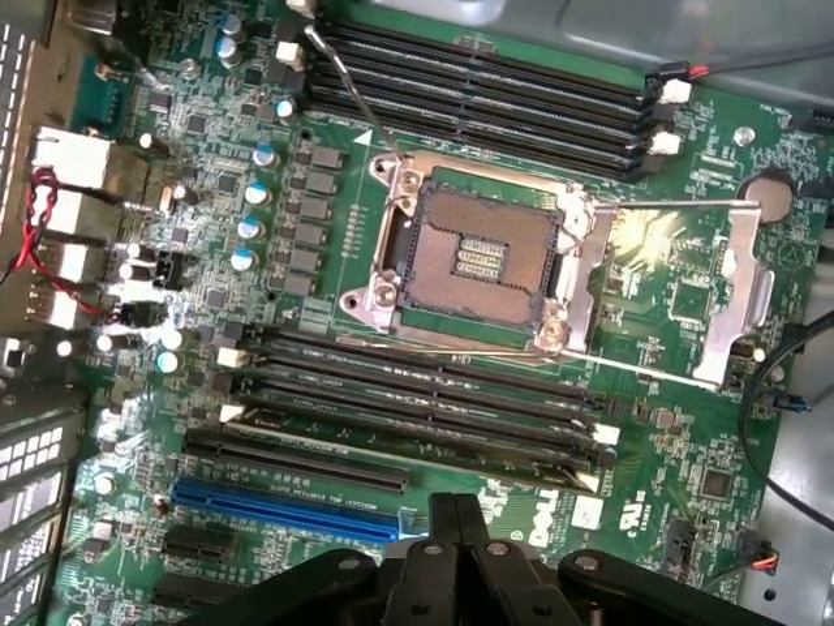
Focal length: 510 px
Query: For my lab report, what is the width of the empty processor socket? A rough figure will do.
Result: 6 centimeters
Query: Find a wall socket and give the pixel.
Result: Not found
